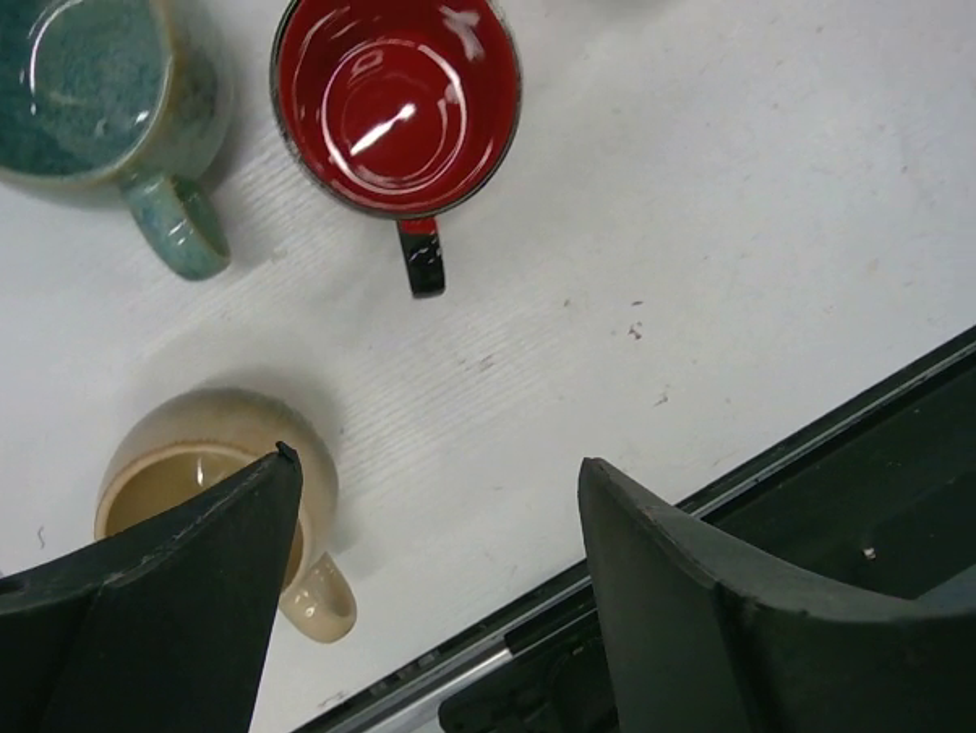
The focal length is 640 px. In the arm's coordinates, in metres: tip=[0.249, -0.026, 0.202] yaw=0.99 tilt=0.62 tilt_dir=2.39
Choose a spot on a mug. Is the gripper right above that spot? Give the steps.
Mug: pixel (68, 93)
Going straight down, the gripper lands at: (410, 330)
Gap right in the image ≈ -0.148 m
Gap up in the image ≈ 0.110 m
Image right, in the arm's axes = (cos(yaw), sin(yaw)) = (cos(0.99), sin(0.99)) = (0.549, 0.836)
Image up, in the arm's axes = (-sin(yaw), cos(yaw)) = (-0.836, 0.549)
Move = gap right * image right + gap up * image up = -0.148 * (0.549, 0.836) + 0.110 * (-0.836, 0.549) = (-0.173, -0.063) m
Target = tip + move = (0.249, -0.026) + (-0.173, -0.063) = (0.076, -0.089) m
Length of the move = sqrt((-0.173)^2 + (-0.063)^2) = 0.184 m
Lined up (within 0.02 m)? 0.184 >= 0.02, so no
